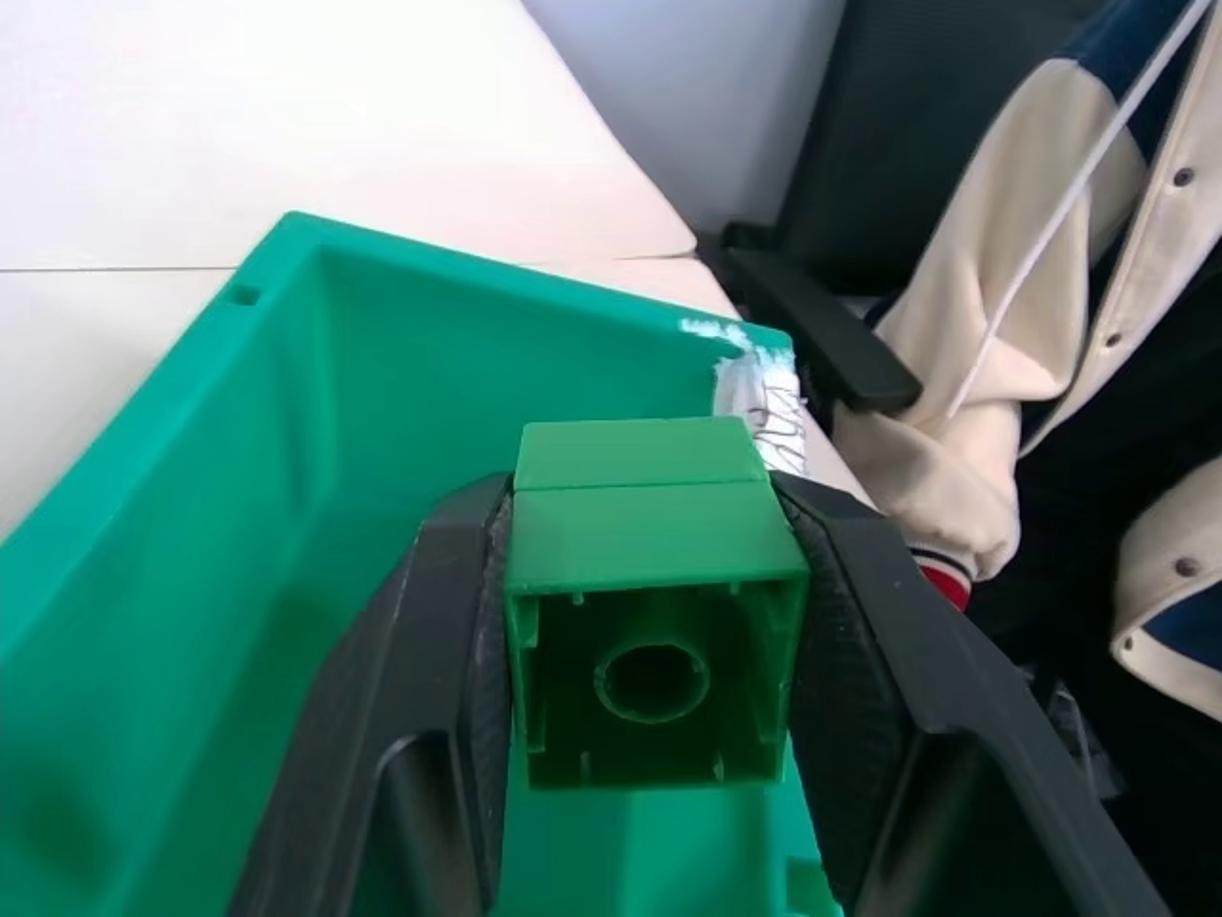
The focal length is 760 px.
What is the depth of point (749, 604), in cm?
8.4
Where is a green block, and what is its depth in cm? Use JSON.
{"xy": [655, 577], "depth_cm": 7.5}
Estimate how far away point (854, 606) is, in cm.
6.6
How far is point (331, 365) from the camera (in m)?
0.198
